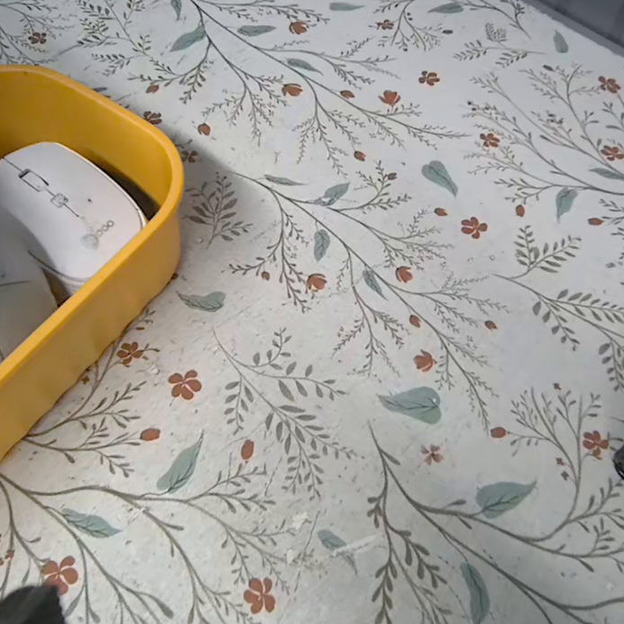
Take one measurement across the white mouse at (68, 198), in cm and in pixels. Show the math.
Actual size ≈ 5.1 cm
Edge pixels: (24, 239), (100, 169)
Size in the image = √((100 − 24)² + (239 − 169)²) = 103 px
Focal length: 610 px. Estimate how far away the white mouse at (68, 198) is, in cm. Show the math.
Depth = focal length × actual size / size in the image = 610 × 5.1 / 103 = 30.2 cm
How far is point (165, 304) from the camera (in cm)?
34.3
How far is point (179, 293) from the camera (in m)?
0.348
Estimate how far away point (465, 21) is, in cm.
52.0
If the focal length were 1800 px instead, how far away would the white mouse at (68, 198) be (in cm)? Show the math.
Depth = focal length × actual size / size in the image = 1800 × 5.1 / 103 = 89.1 cm
